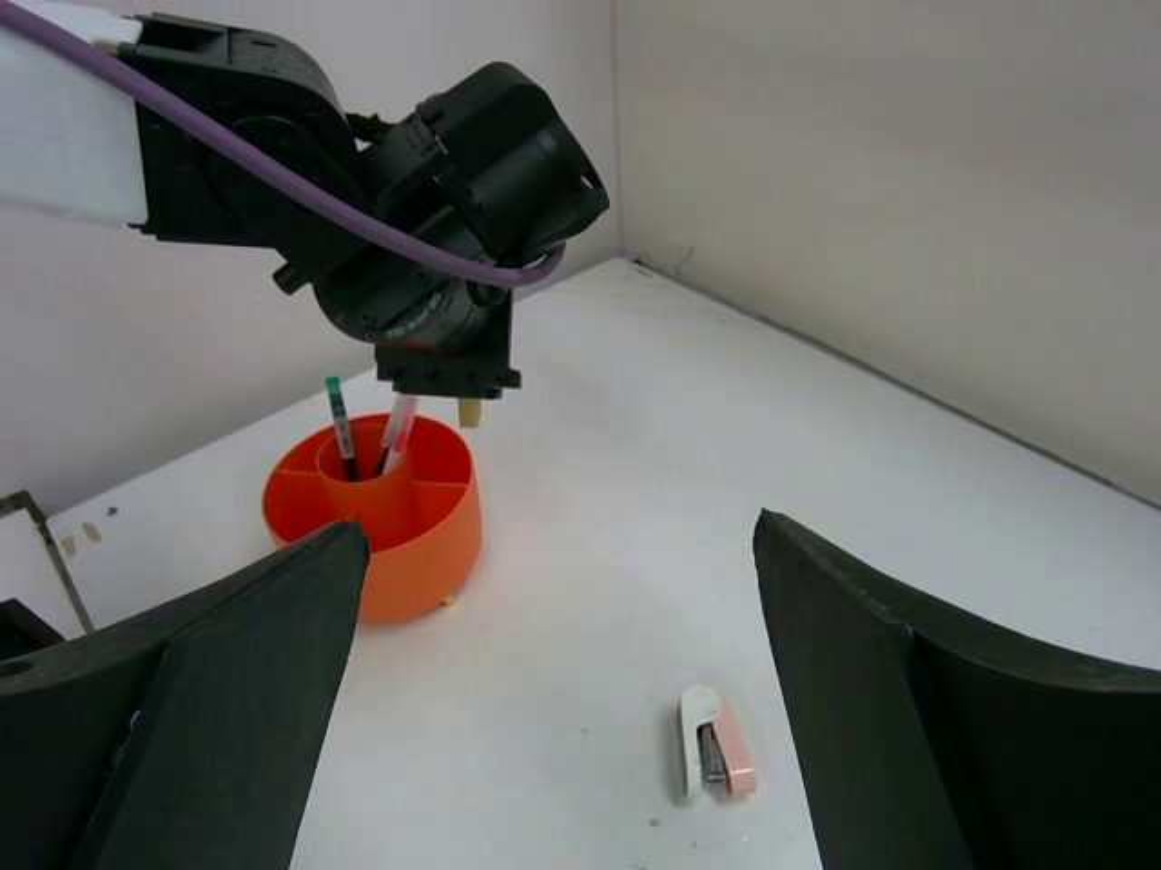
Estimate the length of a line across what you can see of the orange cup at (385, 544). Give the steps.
True size ≈ 12.6 cm
Edges: (355, 447), (409, 618)
Size in pixels = sqrt((409 - 355)^2 + (618 - 447)^2) = 179 px
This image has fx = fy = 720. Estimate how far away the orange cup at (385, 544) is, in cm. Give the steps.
Distance from the camera = focal length * true size / size in pixels = 720 * 12.6 / 179 = 50.7 cm
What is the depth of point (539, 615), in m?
0.526
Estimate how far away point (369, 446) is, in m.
0.507
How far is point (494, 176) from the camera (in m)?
0.263
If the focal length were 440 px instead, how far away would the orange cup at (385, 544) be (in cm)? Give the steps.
Distance from the camera = focal length * true size / size in pixels = 440 * 12.6 / 179 = 31.0 cm
